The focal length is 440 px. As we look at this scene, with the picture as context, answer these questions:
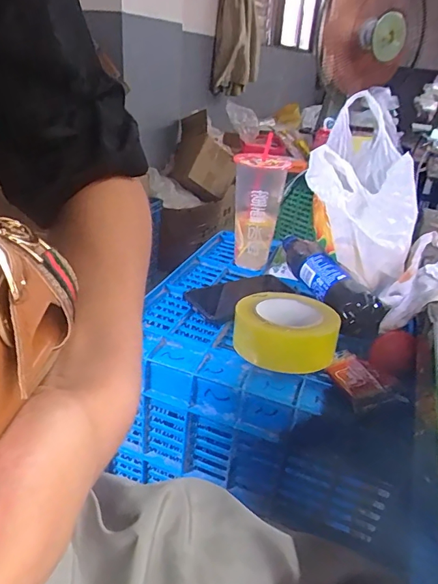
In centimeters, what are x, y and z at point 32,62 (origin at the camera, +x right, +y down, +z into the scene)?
(-9.5, -11.7, 22.3)

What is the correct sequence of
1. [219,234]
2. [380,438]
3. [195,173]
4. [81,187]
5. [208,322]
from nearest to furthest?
[81,187]
[380,438]
[208,322]
[219,234]
[195,173]

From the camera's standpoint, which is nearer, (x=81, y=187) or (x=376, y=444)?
(x=81, y=187)

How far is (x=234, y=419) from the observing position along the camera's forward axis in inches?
19.37

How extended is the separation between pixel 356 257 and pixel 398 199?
124 millimetres

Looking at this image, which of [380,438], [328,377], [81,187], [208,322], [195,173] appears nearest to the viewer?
[81,187]

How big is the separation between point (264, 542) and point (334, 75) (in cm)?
161.1

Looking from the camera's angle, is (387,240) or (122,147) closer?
(122,147)

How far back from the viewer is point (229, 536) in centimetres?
31.1

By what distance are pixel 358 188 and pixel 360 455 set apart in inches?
16.29

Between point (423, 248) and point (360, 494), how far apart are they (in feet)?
1.129

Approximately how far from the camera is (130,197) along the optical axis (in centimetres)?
31.7

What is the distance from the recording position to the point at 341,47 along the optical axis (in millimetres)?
1490

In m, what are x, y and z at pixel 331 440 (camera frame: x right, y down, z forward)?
(0.116, 0.154, 0.454)

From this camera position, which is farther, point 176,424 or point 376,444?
point 176,424

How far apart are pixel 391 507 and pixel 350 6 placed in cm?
152.9

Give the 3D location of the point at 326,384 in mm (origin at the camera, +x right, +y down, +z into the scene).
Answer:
(118, 101, 480)

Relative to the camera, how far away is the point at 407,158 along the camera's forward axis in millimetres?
714

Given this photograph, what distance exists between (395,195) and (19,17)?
2.035 ft

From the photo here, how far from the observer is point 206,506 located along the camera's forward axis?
335 millimetres

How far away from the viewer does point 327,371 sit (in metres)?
0.497

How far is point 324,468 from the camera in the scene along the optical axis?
1.531 feet

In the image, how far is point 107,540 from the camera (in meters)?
0.277
